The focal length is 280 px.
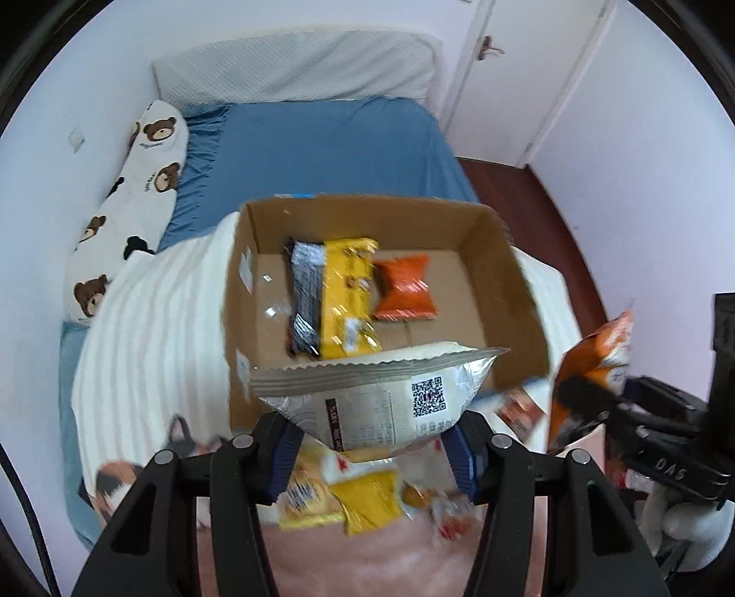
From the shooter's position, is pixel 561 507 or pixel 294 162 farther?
pixel 294 162

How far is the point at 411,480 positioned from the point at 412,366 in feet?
0.989

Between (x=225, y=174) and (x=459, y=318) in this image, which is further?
(x=225, y=174)

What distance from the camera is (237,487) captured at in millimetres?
55

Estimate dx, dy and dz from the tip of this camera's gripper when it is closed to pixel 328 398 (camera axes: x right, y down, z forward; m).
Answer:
(-0.013, -0.007, -0.049)

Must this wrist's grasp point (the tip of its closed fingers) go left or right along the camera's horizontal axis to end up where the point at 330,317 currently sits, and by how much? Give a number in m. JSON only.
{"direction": "left", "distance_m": 0.045}

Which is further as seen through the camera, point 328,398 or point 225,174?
point 225,174

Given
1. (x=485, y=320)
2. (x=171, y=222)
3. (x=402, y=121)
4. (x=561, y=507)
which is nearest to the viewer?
(x=561, y=507)

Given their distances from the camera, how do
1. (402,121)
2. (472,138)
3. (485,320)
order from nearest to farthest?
(485,320), (402,121), (472,138)

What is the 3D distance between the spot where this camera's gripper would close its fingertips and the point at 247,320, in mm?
213

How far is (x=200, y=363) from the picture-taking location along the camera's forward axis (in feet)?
0.963

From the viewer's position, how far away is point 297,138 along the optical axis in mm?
1020

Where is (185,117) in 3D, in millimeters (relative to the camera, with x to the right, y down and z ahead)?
(-1006, -1033, 1002)

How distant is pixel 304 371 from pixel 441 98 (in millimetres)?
1903

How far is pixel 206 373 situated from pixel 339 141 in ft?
3.526

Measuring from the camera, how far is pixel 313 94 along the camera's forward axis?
3.850 ft

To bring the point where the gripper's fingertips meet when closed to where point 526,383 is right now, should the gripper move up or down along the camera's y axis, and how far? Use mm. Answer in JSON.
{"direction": "down", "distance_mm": 57}

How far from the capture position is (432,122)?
1.144m

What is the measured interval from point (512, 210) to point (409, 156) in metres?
1.027

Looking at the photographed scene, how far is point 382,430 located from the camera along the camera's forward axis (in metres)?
0.081

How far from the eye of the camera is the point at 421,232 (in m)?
0.374

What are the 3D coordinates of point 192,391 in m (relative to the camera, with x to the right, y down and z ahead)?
(-0.217, 0.103, 0.281)

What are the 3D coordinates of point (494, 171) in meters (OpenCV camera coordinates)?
(0.949, -1.032, 1.802)

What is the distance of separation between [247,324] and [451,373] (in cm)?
26.5

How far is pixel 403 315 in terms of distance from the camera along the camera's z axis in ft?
1.111

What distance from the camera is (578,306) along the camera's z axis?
1.426 metres

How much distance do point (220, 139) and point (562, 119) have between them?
2.336 m
